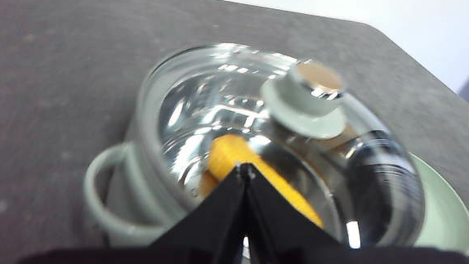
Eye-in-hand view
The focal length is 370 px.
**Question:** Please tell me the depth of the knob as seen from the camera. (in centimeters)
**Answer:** About 25.9 cm

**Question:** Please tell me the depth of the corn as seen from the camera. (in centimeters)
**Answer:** About 33.8 cm

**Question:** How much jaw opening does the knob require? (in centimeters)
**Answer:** About 5.6 cm

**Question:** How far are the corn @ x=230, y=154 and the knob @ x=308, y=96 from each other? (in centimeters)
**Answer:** About 11.1 cm

